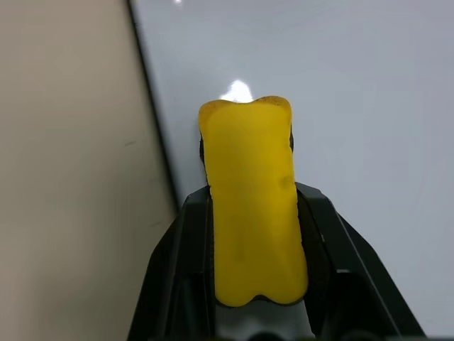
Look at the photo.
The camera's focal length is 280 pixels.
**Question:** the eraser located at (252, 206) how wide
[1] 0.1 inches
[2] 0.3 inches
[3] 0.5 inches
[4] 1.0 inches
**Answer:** [4] 1.0 inches

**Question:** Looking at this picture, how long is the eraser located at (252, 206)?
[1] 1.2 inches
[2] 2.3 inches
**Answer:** [2] 2.3 inches

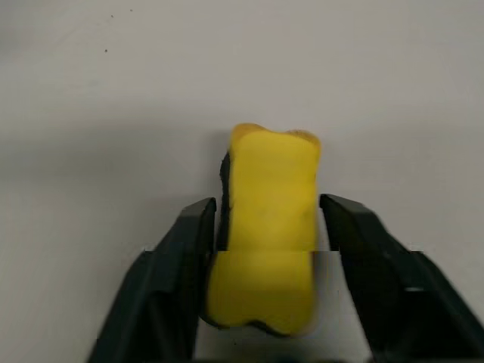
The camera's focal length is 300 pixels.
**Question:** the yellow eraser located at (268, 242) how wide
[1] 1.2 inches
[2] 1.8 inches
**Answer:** [1] 1.2 inches

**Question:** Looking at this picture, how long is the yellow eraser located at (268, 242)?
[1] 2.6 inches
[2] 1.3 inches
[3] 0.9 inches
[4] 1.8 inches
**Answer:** [1] 2.6 inches

